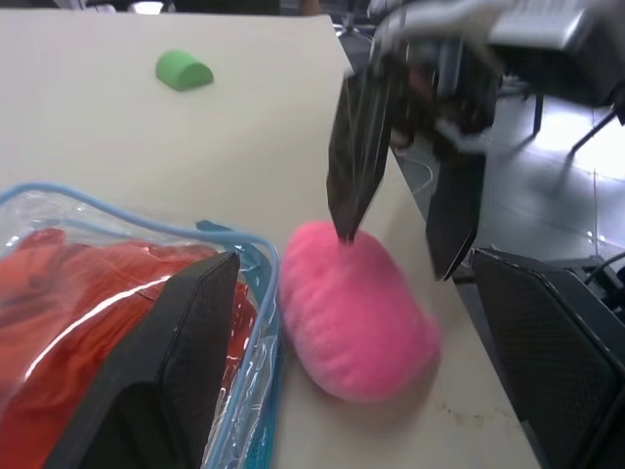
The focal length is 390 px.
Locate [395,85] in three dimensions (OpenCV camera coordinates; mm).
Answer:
(34, -61, 156)

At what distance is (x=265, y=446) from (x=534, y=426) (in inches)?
5.18

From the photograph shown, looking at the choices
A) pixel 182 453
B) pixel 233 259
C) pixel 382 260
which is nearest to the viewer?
pixel 182 453

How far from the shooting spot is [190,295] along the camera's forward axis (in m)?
0.070

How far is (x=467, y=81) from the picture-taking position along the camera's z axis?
6.02 inches

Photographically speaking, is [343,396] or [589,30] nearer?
[589,30]

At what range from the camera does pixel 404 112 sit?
0.583 ft

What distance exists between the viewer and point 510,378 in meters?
0.084

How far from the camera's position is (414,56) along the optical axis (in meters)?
0.151

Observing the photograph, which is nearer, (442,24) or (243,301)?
(442,24)

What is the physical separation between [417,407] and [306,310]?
8.3 cm

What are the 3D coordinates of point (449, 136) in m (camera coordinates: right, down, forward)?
(0.068, -0.049, 0.187)

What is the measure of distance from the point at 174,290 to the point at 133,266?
13.3 centimetres

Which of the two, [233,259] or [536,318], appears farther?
[233,259]

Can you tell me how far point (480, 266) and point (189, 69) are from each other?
40.4cm

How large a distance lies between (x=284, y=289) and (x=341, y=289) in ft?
0.103

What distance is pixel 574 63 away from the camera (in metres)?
0.114

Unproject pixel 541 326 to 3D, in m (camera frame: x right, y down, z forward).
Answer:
(0.043, 0.017, 0.071)

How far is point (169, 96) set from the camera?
0.404 meters

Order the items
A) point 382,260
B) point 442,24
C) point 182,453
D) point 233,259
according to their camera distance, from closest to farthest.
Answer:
point 182,453 → point 233,259 → point 442,24 → point 382,260

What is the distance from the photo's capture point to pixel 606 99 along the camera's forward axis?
0.124 metres

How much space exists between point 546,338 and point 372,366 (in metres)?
0.104

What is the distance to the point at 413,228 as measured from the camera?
0.290 meters
